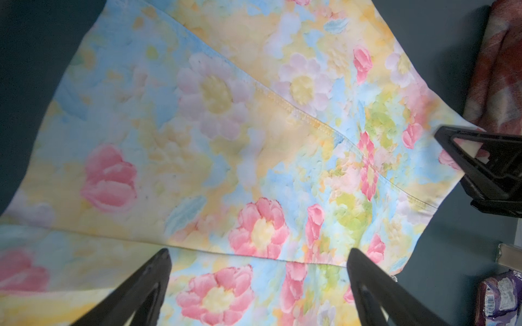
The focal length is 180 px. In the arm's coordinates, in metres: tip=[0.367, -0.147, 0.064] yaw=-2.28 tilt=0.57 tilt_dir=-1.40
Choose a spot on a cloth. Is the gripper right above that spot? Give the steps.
Cloth: pixel (240, 125)
Where the gripper would land: (236, 232)
Gap right in the image ≈ 0.006 m
Gap up in the image ≈ 0.073 m
Image right, in the arm's axes = (cos(yaw), sin(yaw)) = (cos(-2.28), sin(-2.28)) = (-0.651, -0.759)
Image up, in the arm's axes = (-sin(yaw), cos(yaw)) = (0.759, -0.651)
Move = gap right × image right + gap up × image up = 0.006 × (-0.651, -0.759) + 0.073 × (0.759, -0.651) = (0.052, -0.052) m
Target = tip + move = (0.367, -0.147) + (0.052, -0.052) = (0.419, -0.199) m
Distance to move = √(0.052² + (-0.052)²) = 0.074 m
Lined up (within 0.02 m)? 0.074 ≥ 0.02, so no
